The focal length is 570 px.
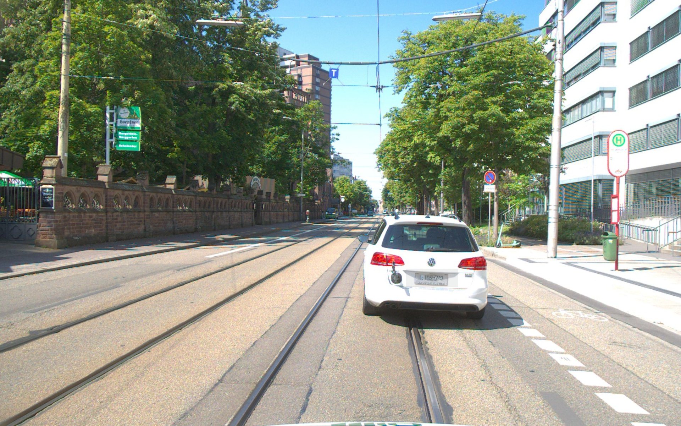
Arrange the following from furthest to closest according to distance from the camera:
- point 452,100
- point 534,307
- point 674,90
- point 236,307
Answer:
point 674,90 > point 452,100 > point 534,307 > point 236,307

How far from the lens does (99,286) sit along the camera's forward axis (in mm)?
10994

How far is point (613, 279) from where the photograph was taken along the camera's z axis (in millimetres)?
13287

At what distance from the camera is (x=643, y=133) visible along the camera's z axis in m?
38.8

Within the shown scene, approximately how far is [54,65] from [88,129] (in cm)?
306

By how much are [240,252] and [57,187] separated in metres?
6.20

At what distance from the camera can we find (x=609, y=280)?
12.9 metres

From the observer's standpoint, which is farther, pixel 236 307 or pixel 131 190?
pixel 131 190

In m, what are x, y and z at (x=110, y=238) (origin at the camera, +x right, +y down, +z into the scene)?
(-9.04, 1.07, 21.95)

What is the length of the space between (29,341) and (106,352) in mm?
1130

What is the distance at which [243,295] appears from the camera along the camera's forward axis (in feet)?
34.0

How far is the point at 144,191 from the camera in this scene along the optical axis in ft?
83.5

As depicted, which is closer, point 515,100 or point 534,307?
point 534,307

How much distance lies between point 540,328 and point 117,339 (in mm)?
5337

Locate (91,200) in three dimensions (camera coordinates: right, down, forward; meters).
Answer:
(-9.45, -0.33, 21.29)

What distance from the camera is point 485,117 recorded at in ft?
83.8

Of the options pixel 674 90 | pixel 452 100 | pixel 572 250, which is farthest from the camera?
pixel 674 90

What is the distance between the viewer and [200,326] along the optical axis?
7.39 metres

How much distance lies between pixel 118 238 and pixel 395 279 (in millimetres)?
18243

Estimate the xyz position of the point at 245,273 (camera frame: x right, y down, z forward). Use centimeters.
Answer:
(-238, 146, 1361)

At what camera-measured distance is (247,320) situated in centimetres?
798

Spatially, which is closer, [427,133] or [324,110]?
[427,133]

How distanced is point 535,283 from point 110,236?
16.0 meters
